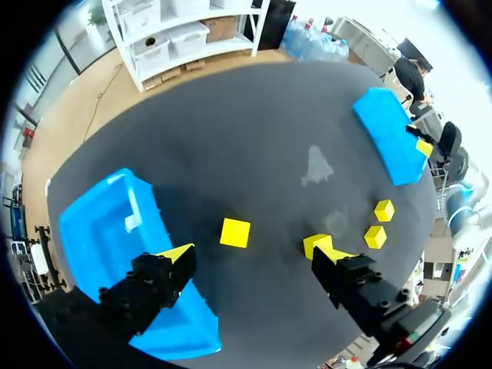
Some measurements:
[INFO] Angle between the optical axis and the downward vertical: 14°
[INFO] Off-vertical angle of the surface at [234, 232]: 88°
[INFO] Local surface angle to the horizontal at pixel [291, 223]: 0°
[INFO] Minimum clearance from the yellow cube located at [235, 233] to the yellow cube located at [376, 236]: 21.7 cm
